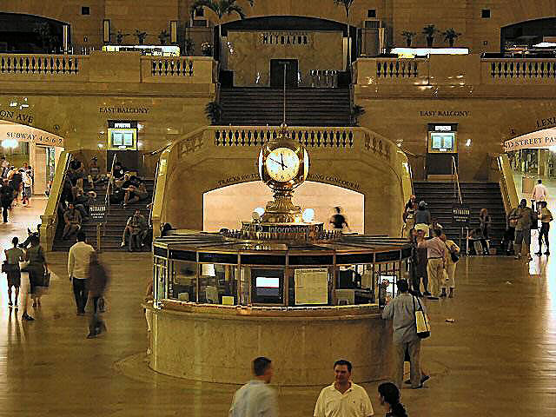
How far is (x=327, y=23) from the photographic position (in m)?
41.3

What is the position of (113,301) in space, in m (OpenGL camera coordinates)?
(-2.63, -1.49, -18.73)

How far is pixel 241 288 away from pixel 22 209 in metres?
26.0

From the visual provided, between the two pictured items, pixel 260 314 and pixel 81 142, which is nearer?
pixel 260 314

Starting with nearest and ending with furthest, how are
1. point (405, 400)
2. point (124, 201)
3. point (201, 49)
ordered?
point (405, 400)
point (124, 201)
point (201, 49)

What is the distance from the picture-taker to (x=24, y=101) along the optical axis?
33.2 meters

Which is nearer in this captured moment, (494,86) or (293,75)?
(494,86)

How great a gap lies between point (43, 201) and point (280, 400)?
30.6 meters

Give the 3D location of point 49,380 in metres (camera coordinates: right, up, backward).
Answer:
(-2.52, -1.89, -12.88)

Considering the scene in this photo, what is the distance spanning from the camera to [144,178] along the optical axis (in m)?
32.1

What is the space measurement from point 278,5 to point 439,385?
2871 centimetres

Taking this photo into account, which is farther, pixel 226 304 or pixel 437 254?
pixel 437 254

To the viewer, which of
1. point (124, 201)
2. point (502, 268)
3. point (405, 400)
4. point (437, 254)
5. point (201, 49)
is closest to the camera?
point (405, 400)

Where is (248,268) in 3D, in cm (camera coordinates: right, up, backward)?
(-31, -63, -1232)

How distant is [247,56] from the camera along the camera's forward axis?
41125 millimetres

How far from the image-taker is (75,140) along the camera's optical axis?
3341 centimetres

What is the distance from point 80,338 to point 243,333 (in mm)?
3809

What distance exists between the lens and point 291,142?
44.3ft

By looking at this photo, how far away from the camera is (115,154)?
108 ft

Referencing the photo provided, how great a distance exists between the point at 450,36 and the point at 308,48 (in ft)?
18.2

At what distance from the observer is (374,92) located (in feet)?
109

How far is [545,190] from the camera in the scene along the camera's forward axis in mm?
31719

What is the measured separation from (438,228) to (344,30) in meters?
22.5
